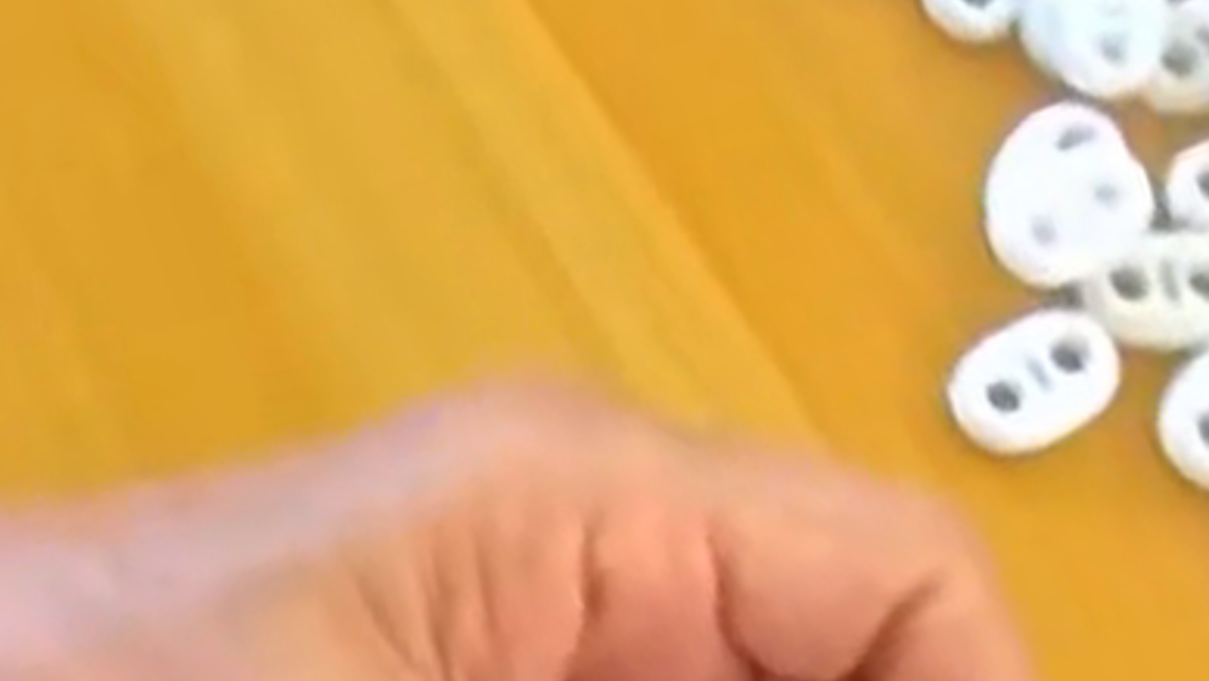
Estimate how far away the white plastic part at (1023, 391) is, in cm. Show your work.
Endpoints: (955, 424), (1114, 341)
Real span ≈ 2.3 cm
Span in pixels = √((1114 - 955)² + (424 - 341)²) = 179 px
Focal length ≈ 2260 px
Distance = focal length · real span / span in pixels = 2260 · 2.3 / 179 = 29.0 cm
